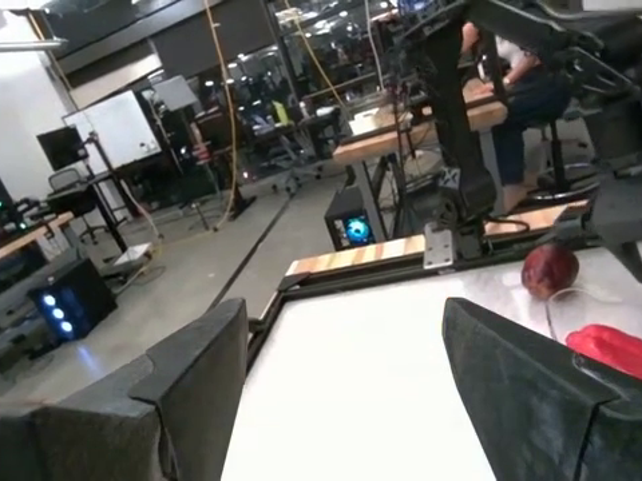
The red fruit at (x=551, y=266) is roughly 8 cm across.
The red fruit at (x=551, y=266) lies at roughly 59 cm from the camera.
